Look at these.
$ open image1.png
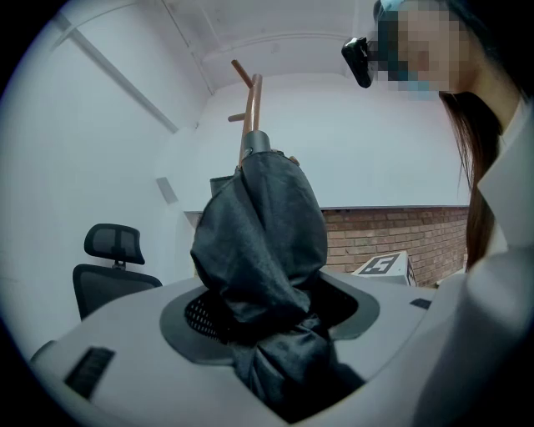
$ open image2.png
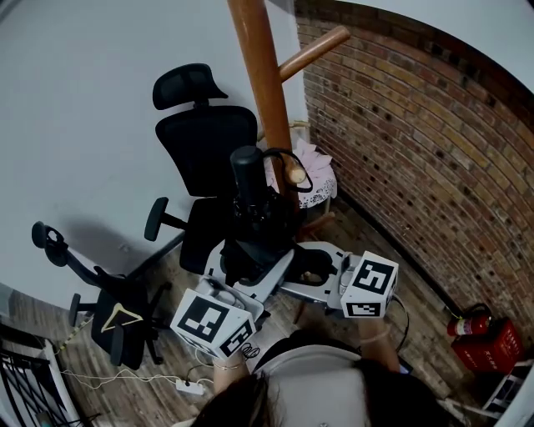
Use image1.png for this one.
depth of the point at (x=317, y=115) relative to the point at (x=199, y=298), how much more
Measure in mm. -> 776
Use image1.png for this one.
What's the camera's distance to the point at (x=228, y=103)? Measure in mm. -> 1097
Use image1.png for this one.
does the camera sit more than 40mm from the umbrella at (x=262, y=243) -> yes
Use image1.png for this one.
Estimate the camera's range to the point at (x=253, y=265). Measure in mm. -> 64
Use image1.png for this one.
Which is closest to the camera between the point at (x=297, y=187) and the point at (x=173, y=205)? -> point at (x=297, y=187)
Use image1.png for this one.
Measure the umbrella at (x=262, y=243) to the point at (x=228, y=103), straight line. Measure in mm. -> 1642
